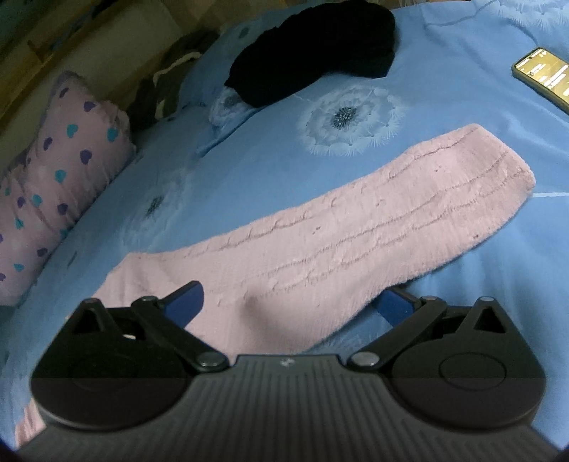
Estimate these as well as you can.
The distance between the lens and pixel (124, 192) is 0.54 meters.
Pixel (226, 218) sits 0.25 meters from the camera.
Depth comparison of pixel (478, 285) and pixel (105, 139): the farther is pixel (105, 139).
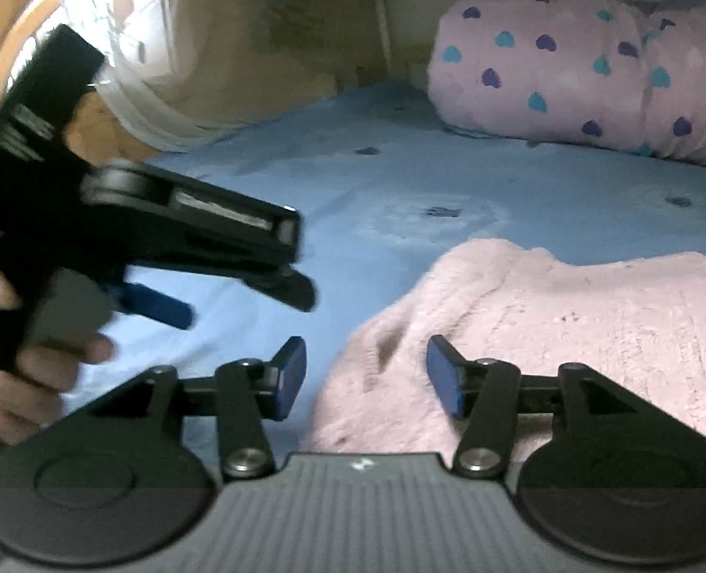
The distance between the lens and pixel (205, 149) is 0.97 meters.
Pixel (453, 9) sits 0.72 meters from the camera.
Depth comparison of pixel (430, 369) and pixel (622, 93): the farther is pixel (622, 93).
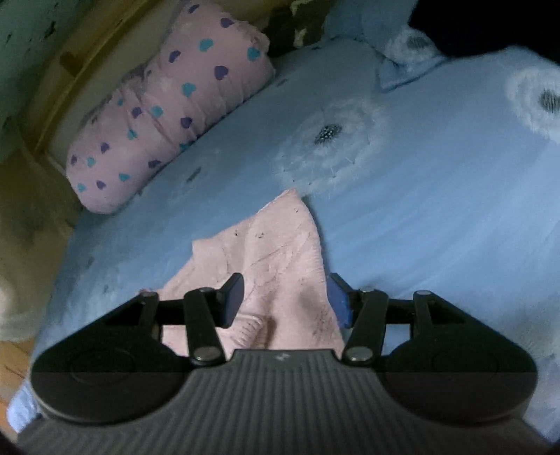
The distance between the lens and pixel (277, 110) is 0.53 meters.
Pixel (395, 143) sits 0.26 meters from the camera.
Depth comparison of pixel (372, 57) and pixel (236, 262): the farther is pixel (372, 57).
